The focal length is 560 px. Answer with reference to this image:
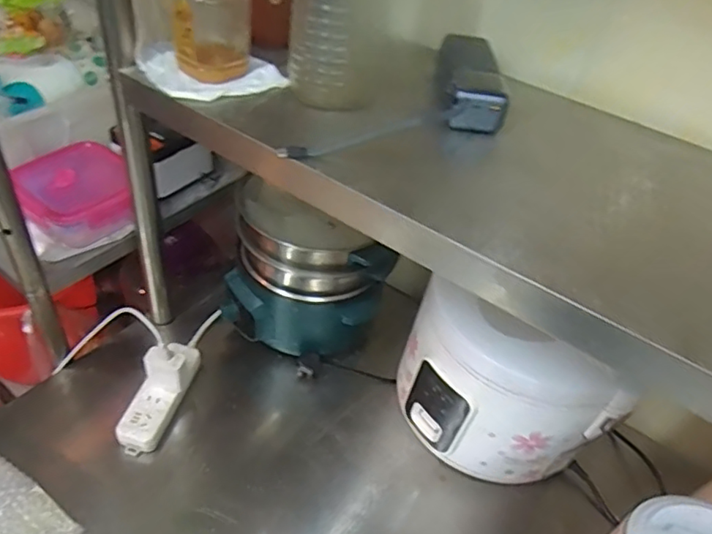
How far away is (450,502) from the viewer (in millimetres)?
738

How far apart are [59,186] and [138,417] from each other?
32.9 cm

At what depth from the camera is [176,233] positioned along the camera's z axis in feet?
3.35

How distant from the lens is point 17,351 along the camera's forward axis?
1.09 meters

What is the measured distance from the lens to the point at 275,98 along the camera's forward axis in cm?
59.8

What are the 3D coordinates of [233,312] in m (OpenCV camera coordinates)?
(-0.183, 0.069, 0.818)

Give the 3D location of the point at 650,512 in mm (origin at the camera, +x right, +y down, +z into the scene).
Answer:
(228, 192, 440)

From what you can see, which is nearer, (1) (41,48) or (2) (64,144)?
(2) (64,144)

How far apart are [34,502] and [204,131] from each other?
0.47m

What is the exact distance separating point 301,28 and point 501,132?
0.721ft

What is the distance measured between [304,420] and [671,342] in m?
0.57

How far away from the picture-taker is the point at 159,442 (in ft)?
2.32

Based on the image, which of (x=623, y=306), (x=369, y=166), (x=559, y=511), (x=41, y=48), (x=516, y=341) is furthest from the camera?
(x=41, y=48)

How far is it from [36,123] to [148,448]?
1.569 feet

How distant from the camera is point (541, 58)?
2.287 ft

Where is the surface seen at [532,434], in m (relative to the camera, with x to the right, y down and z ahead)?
(0.196, 0.190, 0.631)

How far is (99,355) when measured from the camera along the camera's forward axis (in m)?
0.81

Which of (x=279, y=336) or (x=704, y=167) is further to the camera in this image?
(x=279, y=336)

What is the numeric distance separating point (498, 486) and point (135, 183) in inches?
24.36

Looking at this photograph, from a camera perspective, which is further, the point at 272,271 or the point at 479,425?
the point at 272,271

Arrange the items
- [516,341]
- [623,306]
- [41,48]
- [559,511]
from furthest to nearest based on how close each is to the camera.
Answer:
[41,48] > [559,511] > [516,341] > [623,306]

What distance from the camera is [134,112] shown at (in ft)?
2.12

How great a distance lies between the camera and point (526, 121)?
1.967ft
